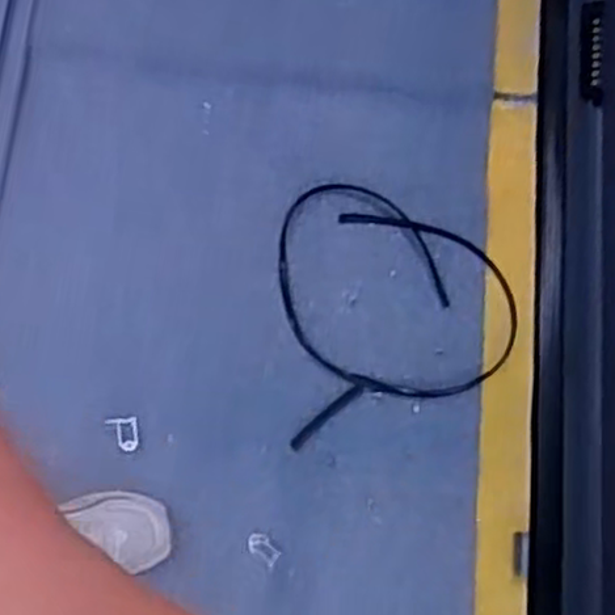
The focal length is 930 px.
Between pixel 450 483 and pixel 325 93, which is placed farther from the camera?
pixel 325 93

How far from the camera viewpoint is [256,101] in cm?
140.2

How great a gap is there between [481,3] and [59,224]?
0.815 m

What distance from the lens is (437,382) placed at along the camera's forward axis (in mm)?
1330

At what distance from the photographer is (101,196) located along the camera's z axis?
4.703 ft

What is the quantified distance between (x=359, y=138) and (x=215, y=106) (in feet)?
0.737

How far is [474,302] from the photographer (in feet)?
4.473

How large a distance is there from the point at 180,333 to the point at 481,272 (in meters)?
0.459

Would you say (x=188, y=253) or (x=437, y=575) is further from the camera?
(x=188, y=253)

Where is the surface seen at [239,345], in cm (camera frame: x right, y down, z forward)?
(-10.1, 5.6, 137.1)

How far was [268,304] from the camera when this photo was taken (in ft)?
4.509

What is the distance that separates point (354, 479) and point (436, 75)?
2.191 feet

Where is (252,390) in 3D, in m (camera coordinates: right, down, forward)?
(-0.080, 0.120, 1.350)

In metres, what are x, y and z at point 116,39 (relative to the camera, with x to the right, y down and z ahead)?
(-0.308, -0.431, 1.495)

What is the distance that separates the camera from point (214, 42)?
1507mm

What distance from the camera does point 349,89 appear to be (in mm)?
1437

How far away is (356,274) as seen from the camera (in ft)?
4.492

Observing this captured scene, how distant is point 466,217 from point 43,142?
2.164 ft

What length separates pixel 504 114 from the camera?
56.82 inches

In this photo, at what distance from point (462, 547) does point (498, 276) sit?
0.397m

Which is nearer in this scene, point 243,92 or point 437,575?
point 437,575
